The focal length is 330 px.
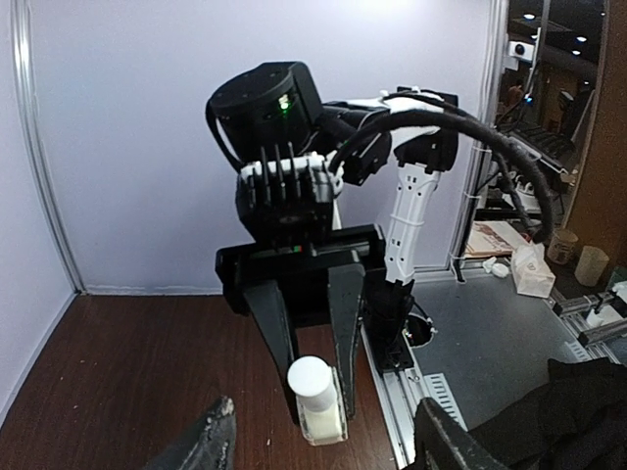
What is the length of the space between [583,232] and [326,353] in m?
2.743

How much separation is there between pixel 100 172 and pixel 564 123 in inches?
138.77

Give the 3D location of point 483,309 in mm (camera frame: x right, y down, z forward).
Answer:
(372, 150, 690)

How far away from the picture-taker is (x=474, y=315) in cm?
67.5

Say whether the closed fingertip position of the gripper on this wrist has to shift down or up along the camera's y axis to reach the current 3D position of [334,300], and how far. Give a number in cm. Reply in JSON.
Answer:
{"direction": "up", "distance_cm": 2.5}

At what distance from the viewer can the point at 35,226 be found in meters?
0.570

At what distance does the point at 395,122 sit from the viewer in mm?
117

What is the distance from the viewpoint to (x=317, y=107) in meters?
0.231

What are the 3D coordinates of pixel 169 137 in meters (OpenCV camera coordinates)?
(-0.309, -0.217, 0.596)

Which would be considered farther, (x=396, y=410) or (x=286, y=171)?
(x=396, y=410)

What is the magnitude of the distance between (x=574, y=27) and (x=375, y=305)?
166.24 inches

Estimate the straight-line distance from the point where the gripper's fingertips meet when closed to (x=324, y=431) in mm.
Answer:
47

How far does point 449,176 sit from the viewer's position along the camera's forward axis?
713 millimetres

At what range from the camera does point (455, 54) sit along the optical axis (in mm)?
564

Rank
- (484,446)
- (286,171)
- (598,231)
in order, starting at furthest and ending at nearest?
(598,231) → (484,446) → (286,171)

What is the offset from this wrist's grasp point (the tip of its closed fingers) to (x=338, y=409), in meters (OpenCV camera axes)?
(0.006, 0.020, 0.040)

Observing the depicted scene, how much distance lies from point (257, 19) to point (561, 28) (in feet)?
13.335

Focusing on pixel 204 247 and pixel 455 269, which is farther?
pixel 455 269

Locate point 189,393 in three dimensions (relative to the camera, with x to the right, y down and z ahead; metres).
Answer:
(-0.227, 0.254, 0.494)

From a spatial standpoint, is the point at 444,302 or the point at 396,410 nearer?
the point at 396,410

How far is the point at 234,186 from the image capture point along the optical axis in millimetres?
657

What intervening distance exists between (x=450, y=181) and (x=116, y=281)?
0.866 metres

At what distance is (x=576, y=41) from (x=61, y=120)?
4461 millimetres

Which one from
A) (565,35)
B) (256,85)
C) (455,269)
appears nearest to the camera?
(256,85)

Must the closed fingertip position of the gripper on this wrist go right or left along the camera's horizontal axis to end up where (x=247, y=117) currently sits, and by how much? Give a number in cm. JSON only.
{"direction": "left", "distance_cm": 4.6}

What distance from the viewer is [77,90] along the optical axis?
51.5 cm

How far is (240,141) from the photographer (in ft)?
0.648
